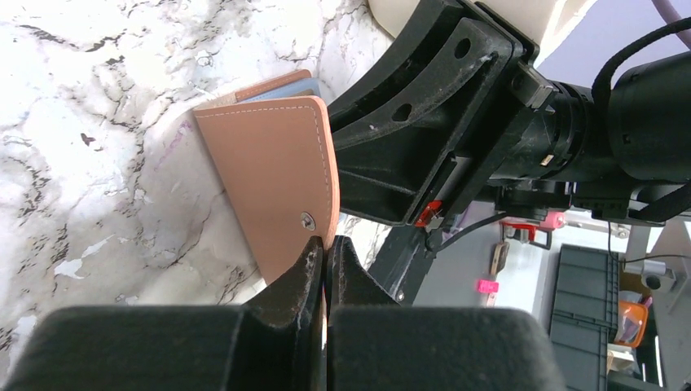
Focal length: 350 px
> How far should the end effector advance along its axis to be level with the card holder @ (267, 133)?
Approximately 2.4 centimetres.
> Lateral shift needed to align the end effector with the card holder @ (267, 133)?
It's 2.3 centimetres to the left.
